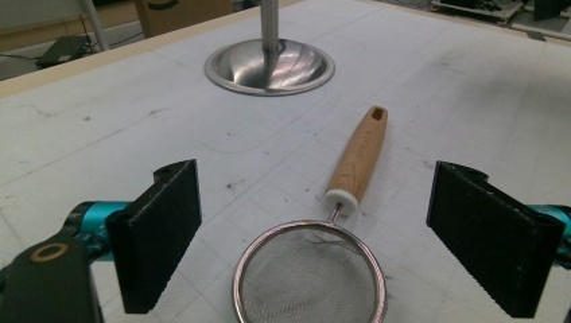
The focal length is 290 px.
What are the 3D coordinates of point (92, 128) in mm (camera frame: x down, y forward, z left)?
(-28, 244, 162)

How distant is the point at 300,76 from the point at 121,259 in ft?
0.908

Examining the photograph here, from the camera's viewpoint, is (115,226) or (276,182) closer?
(115,226)

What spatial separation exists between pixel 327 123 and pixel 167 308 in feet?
0.607

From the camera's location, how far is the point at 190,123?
0.253 meters

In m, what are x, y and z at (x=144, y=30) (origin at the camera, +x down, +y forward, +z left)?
(-0.760, 1.677, 0.815)

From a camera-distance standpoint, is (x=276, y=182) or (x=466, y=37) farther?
(x=466, y=37)

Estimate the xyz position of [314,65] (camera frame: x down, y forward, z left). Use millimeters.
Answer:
(-110, 334, -33)

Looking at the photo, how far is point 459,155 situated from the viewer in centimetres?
23.3

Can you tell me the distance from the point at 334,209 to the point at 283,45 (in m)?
0.258

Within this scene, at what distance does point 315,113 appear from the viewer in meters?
0.270

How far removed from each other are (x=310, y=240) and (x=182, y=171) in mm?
104

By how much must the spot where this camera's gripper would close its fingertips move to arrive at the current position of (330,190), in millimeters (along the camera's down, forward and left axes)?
(10, 61, -17)

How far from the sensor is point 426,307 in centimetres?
14.5

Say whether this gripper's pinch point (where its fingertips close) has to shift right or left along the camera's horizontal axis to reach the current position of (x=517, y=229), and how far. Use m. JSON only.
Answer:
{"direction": "right", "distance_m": 0.042}

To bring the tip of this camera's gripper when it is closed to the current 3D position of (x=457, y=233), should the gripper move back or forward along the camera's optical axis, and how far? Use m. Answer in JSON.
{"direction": "back", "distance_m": 0.027}

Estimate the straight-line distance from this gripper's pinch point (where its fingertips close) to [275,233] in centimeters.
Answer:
6.4

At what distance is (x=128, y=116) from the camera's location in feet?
0.847

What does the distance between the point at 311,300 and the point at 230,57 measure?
0.282 meters

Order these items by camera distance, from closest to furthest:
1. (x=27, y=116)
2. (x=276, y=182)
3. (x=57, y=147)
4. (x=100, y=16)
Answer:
1. (x=276, y=182)
2. (x=57, y=147)
3. (x=27, y=116)
4. (x=100, y=16)

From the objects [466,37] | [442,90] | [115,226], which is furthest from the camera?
[466,37]

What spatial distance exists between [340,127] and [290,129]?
0.145 feet

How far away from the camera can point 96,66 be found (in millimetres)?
345

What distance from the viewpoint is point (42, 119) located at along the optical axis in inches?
9.89

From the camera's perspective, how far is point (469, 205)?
0.266 ft

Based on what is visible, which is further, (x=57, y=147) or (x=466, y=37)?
(x=466, y=37)

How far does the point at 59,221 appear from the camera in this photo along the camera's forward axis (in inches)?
6.90
